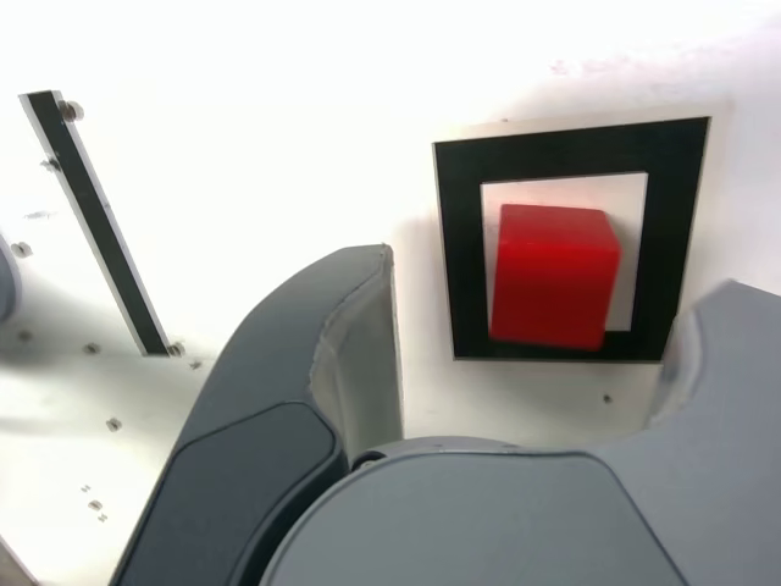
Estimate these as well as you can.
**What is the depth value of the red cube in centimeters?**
15.7 centimetres

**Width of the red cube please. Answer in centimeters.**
3.9 centimetres

